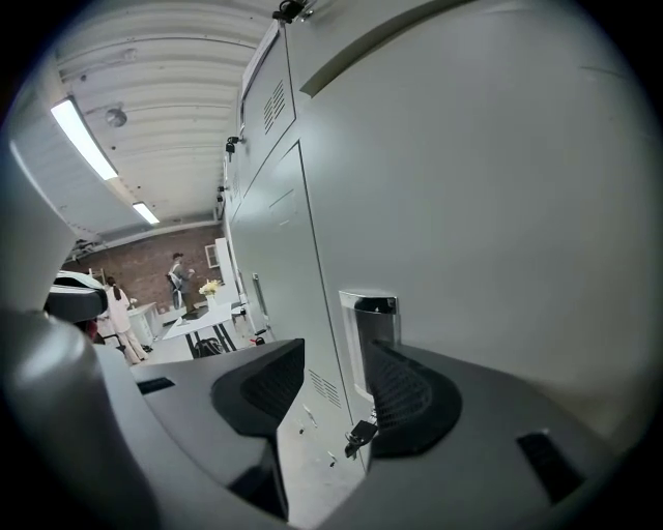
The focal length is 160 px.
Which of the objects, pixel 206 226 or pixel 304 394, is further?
pixel 206 226

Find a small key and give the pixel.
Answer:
[361,435]

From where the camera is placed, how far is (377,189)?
0.288ft

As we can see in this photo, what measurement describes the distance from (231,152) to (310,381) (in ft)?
1.674

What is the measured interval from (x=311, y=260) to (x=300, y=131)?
13.5 cm

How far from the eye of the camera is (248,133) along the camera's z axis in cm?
25.1

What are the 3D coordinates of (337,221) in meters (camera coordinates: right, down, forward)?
(0.003, -0.034, 0.119)

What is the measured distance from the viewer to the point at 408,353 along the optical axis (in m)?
0.075

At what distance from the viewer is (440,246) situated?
69 mm

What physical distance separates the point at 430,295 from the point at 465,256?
1.11 inches

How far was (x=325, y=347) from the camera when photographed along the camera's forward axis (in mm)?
181

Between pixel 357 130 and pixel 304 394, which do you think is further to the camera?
pixel 304 394

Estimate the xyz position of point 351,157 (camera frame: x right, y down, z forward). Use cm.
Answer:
(1.3, -7.3, 9.5)

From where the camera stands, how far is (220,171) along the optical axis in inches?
89.03

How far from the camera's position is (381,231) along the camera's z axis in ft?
0.303

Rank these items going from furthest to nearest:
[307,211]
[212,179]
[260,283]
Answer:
[212,179], [260,283], [307,211]

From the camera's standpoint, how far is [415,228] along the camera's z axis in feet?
0.251

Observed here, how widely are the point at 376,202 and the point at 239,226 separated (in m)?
0.429
